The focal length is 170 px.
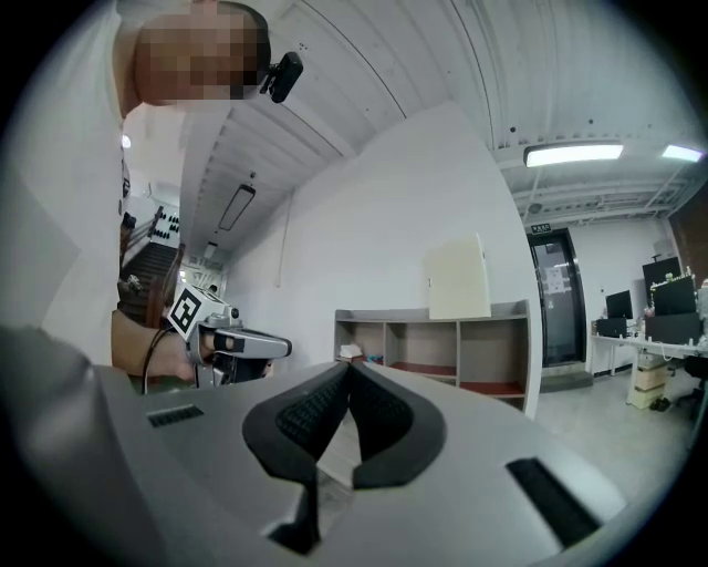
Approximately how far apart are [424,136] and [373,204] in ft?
2.179

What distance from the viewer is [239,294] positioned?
104.21 inches

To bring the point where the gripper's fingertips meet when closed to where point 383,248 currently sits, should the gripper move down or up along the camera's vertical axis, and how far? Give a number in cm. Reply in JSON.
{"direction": "up", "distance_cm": 24.8}

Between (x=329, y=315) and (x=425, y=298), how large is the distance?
0.661 meters

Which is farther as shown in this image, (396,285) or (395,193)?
(395,193)

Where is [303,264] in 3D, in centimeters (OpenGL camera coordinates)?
(-46.0, 15.2, -148.1)

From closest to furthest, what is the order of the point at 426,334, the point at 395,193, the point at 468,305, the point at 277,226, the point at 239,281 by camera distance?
the point at 468,305, the point at 426,334, the point at 395,193, the point at 277,226, the point at 239,281

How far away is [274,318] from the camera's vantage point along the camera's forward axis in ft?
5.358

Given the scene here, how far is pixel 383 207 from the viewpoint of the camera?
1050mm

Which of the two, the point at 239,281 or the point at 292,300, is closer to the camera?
the point at 292,300

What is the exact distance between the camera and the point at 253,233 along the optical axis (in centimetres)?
281.8

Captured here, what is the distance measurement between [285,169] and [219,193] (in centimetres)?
118.0

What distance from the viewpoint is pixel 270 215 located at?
7.955ft

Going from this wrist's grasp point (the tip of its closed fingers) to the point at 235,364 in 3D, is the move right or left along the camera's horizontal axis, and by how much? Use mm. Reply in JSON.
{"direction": "left", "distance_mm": 183}

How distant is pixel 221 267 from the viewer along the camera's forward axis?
4.577 m

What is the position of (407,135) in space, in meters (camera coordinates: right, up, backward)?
(0.425, 1.152, -1.045)

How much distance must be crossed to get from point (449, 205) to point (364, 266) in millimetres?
606

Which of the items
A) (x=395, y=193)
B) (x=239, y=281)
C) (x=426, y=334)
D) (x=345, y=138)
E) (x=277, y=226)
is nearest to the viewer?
(x=426, y=334)

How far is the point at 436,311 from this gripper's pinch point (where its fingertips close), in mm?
662

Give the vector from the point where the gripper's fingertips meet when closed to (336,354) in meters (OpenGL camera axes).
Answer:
(-0.090, -0.365, -0.786)

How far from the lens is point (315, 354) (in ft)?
3.800

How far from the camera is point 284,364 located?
1380mm

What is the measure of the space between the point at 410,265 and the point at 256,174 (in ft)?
7.077

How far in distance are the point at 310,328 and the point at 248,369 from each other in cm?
106.2

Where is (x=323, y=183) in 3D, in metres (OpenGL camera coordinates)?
(-0.322, 1.031, -1.604)

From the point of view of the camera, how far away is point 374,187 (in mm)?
1136
